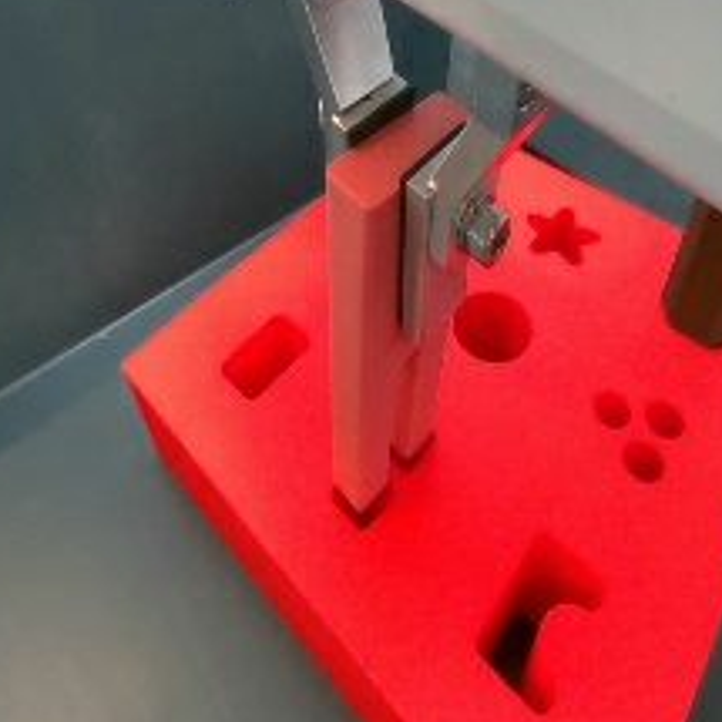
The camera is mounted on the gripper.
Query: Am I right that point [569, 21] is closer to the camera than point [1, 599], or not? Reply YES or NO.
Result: YES
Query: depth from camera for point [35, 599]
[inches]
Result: 9.1 inches
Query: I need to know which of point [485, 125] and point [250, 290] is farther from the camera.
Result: Point [250, 290]
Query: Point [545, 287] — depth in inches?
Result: 9.7 inches
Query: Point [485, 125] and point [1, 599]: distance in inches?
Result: 9.9 inches
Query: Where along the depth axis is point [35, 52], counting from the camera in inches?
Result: 10.7 inches
